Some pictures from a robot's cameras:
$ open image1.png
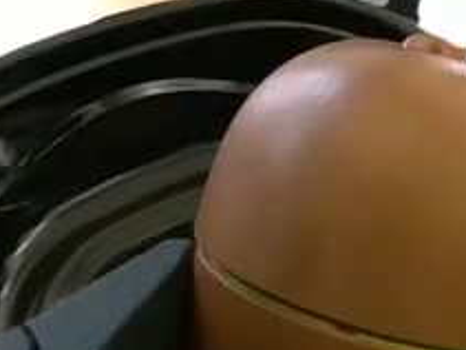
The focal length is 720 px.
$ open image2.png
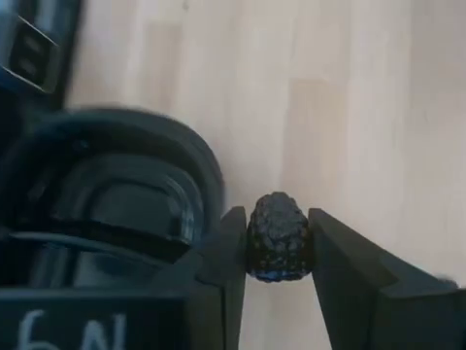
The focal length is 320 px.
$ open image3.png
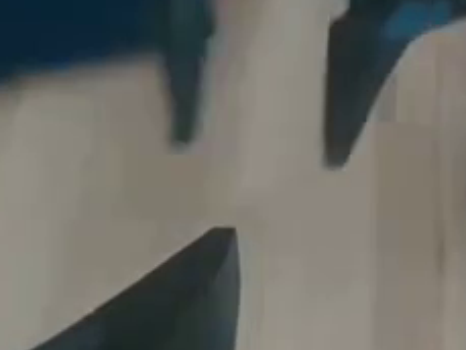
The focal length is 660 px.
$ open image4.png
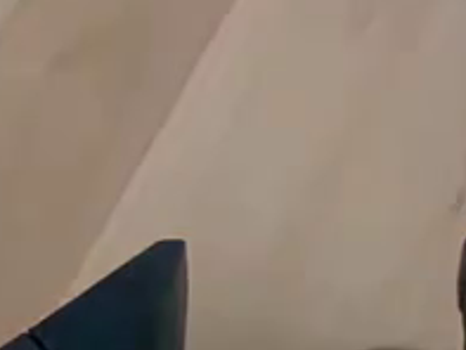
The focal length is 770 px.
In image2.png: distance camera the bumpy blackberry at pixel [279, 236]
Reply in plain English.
The range from the camera to the bumpy blackberry at pixel [279, 236] is 89 millimeters.
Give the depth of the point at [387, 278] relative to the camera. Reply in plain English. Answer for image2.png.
The photo places the point at [387, 278] at a depth of 59 millimeters.
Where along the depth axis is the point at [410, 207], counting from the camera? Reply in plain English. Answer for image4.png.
The camera is separated from the point at [410, 207] by 191 millimeters.
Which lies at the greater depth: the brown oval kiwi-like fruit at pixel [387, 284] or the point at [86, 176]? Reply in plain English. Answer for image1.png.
Comparing the brown oval kiwi-like fruit at pixel [387, 284] with the point at [86, 176], the object at greater depth is the point at [86, 176].
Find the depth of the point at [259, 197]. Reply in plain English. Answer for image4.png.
From the lens, the point at [259, 197] is about 187 millimeters away.
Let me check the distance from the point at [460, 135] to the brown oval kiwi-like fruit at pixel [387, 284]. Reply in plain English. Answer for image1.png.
The distance from the point at [460, 135] to the brown oval kiwi-like fruit at pixel [387, 284] is 20 millimeters.
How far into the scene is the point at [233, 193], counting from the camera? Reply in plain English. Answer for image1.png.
The depth at the point at [233, 193] is 95 millimeters.
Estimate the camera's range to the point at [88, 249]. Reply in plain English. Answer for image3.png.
The distance from the camera to the point at [88, 249] is 384 millimeters.
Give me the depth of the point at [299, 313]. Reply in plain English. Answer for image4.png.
The range from the camera to the point at [299, 313] is 179 millimeters.
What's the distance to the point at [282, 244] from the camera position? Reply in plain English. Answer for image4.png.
The estimated depth of the point at [282, 244] from the camera is 184 millimeters.
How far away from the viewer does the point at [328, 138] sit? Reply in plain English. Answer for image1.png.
In camera coordinates, the point at [328, 138] has a depth of 88 millimeters.
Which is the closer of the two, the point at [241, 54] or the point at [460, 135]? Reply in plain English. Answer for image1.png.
For the point at [241, 54] versus the point at [460, 135], closer to the camera is the point at [460, 135].
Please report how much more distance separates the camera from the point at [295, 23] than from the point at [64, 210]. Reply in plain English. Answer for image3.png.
The front-to-back separation from the point at [64, 210] back to the point at [295, 23] is 86 millimeters.
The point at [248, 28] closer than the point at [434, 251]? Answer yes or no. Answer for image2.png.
No.
